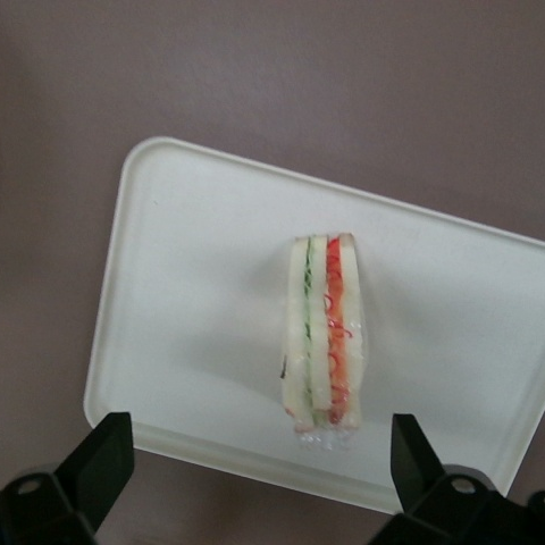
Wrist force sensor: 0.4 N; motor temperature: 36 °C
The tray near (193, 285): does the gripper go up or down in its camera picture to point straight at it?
up
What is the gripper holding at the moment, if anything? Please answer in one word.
Nothing
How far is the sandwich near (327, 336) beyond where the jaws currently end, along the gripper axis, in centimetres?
approx. 13.8 centimetres
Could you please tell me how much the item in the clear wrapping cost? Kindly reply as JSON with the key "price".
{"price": "cannot tell from the photo"}
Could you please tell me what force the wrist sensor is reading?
It reads 0.4 N.
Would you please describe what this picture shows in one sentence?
A wrapped sandwich with layers of red and green filling lies on a white tray on a brownish surface, with two black gripper fingers at the bottom of the view.
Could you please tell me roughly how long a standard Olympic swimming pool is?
About 50 metres.
